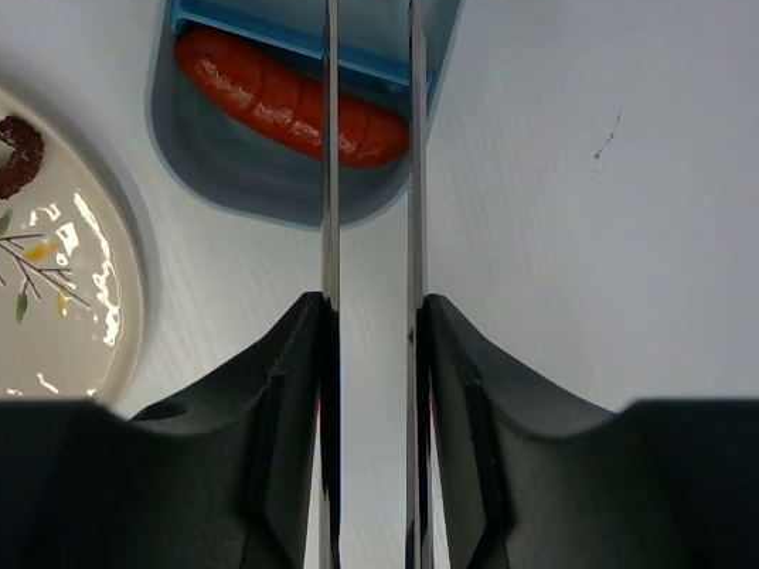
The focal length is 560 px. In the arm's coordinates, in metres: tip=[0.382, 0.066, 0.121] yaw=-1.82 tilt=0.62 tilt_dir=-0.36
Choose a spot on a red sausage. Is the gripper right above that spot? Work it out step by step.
Red sausage: pixel (276, 101)
Going straight down, the gripper lands at: (358, 216)
Error right in the image ≈ -0.031 m
Error up in the image ≈ 0.053 m
Image right, in the arm's axes = (cos(yaw), sin(yaw)) = (cos(-1.82), sin(-1.82)) = (-0.247, -0.969)
Image up, in the arm's axes = (-sin(yaw), cos(yaw)) = (0.969, -0.247)
Move = error right × image right + error up × image up = -0.031 × (-0.247, -0.969) + 0.053 × (0.969, -0.247) = (0.059, 0.017) m
Target = tip + move = (0.382, 0.066) + (0.059, 0.017) = (0.441, 0.083) m
Distance to move = √(0.059² + 0.017²) = 0.061 m
Lined up (within 0.02 m)? 0.061 ≥ 0.02, so no
